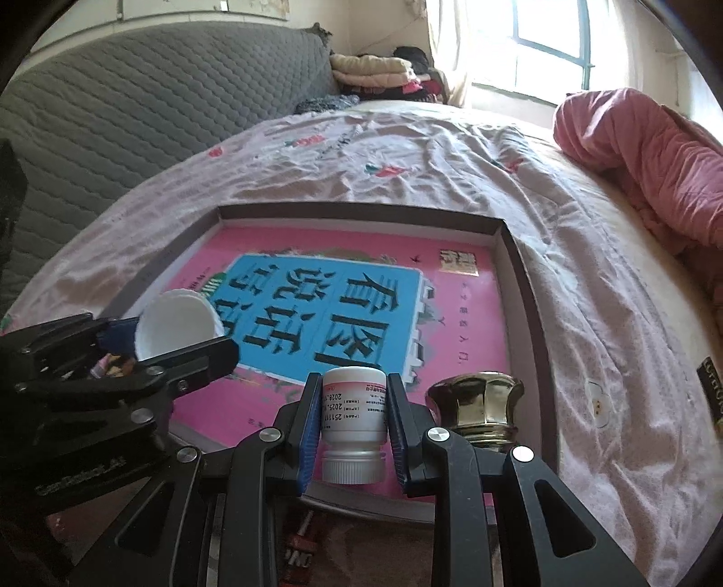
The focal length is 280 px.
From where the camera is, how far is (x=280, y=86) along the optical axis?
918mm

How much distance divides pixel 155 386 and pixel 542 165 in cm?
53.6

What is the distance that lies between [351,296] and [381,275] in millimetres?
31

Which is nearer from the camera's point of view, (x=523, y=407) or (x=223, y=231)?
(x=523, y=407)

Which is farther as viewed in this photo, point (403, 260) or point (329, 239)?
point (329, 239)

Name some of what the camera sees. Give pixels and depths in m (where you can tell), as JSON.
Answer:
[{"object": "small white medicine bottle", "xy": [355, 413], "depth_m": 0.097}, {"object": "gold faceted knob", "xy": [477, 404], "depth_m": 0.092}, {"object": "grey headboard", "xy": [158, 100]}, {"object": "lid", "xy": [176, 328], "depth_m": 0.125}]

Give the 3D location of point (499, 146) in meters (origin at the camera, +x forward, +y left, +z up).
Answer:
(0.482, -0.316, 0.363)

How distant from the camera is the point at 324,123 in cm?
64.4

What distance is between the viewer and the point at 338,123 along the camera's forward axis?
63.3 centimetres

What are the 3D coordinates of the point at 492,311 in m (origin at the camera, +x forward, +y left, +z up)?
(0.173, -0.092, -0.001)

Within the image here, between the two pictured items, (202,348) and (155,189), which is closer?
(202,348)

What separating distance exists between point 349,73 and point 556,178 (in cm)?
163.8

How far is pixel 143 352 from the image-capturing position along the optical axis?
112 millimetres

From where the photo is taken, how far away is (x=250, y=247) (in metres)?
0.253

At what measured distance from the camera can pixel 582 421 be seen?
4.35 inches

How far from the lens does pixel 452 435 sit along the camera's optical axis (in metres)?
0.076

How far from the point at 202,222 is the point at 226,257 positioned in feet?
0.209

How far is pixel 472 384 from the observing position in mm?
96
